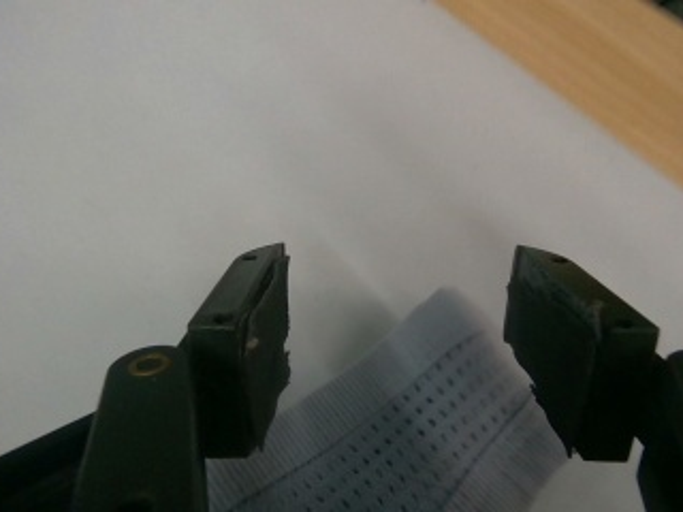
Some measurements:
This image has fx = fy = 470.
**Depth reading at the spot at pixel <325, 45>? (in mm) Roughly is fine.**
Approx. 180 mm

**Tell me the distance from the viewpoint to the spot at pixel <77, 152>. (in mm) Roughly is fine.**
Approx. 161 mm

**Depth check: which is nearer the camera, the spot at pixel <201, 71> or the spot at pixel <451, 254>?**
The spot at pixel <451, 254>

